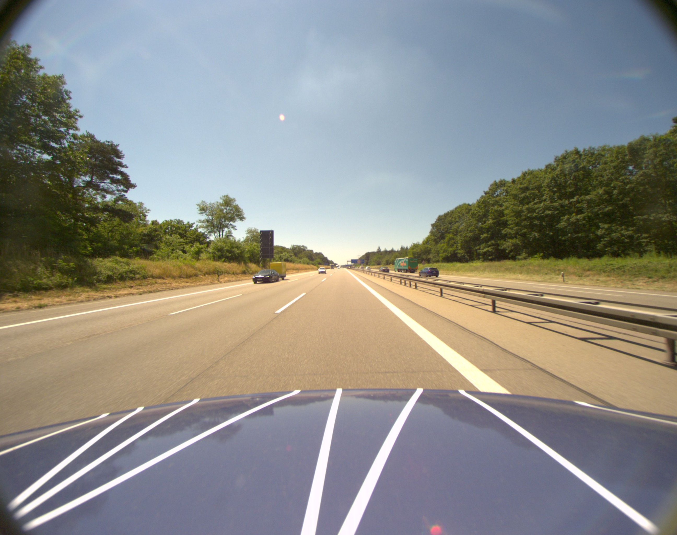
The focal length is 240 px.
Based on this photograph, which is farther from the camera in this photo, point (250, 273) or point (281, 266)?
point (250, 273)

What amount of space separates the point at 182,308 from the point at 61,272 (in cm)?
1010

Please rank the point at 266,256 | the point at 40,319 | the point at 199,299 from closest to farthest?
1. the point at 40,319
2. the point at 199,299
3. the point at 266,256

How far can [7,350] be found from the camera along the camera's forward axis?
536cm

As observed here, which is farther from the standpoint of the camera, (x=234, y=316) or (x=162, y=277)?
(x=162, y=277)

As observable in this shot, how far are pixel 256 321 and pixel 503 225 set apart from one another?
62912mm

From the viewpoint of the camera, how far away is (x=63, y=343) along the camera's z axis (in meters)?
5.66

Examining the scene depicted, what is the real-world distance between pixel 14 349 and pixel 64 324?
3.07 m

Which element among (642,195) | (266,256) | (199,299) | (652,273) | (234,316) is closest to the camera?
(234,316)

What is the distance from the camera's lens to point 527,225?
45.3 metres

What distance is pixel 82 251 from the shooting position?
1690 cm

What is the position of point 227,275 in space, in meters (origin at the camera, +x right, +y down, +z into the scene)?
(-14.88, 0.69, 31.35)

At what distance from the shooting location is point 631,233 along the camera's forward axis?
30609 mm

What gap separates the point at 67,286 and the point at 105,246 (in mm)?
10630

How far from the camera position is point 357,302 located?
34.9 ft

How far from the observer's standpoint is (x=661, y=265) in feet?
65.4

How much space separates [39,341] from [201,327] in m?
3.64

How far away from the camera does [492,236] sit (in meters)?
62.0

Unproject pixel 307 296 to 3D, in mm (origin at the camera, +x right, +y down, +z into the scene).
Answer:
(-1819, 1475, 13548)

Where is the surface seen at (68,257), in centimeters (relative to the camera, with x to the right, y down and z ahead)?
(-1712, -78, 1501)

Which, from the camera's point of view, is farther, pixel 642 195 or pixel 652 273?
pixel 642 195

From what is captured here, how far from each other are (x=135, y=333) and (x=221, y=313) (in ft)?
9.14

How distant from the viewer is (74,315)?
31.2ft
